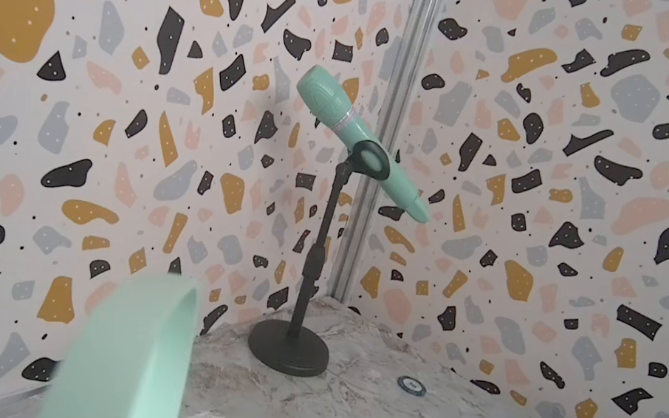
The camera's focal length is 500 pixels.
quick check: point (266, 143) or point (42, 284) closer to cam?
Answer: point (42, 284)
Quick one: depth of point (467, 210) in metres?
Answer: ~0.861 meters
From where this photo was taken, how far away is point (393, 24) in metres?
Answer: ~0.827 meters
